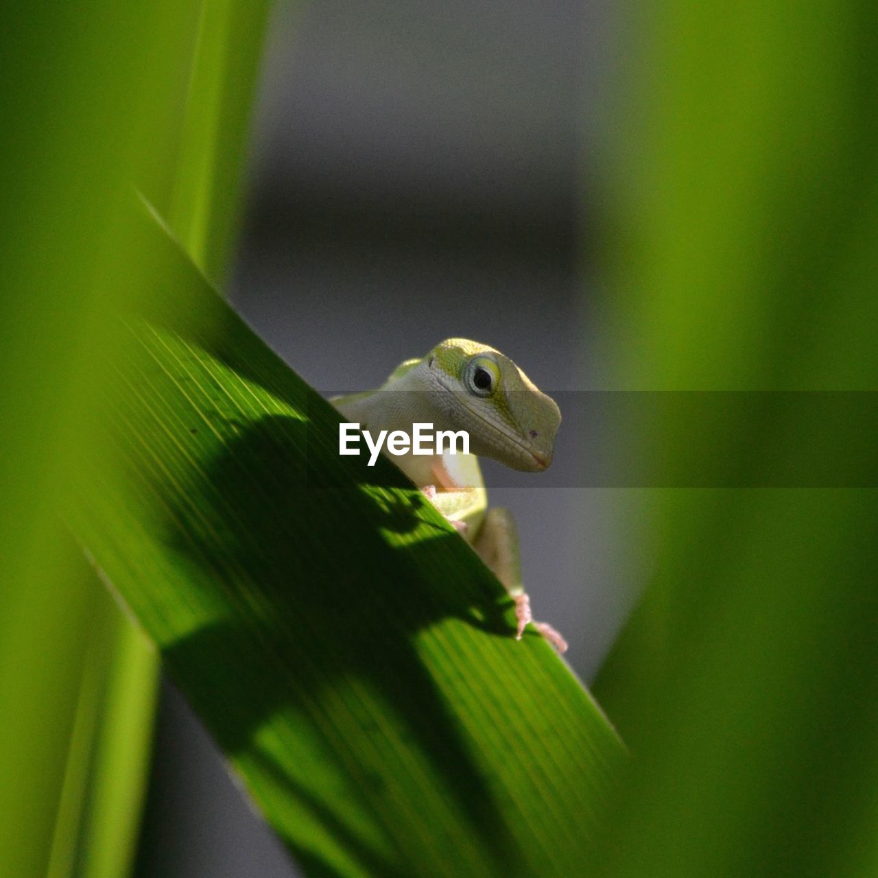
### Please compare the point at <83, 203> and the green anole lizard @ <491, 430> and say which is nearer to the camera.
point at <83, 203>

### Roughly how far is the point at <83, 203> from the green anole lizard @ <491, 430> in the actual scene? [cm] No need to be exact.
5

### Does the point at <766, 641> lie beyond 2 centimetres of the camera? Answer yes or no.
Yes.

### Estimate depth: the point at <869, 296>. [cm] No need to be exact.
4

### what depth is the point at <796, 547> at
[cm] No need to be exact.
4

